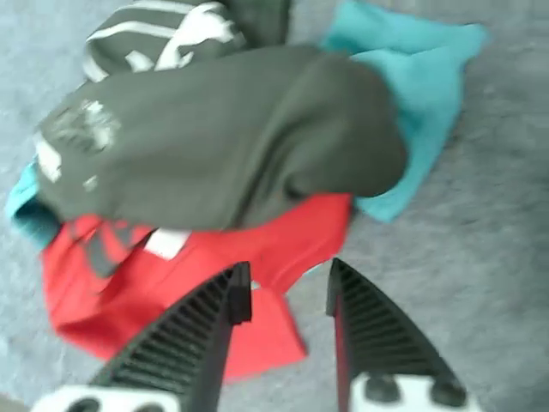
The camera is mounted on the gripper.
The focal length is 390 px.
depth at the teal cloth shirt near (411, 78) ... 8.3 inches
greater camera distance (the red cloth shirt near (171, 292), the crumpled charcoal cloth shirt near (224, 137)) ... the red cloth shirt
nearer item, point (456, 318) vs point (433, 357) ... point (433, 357)
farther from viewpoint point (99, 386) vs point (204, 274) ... point (204, 274)
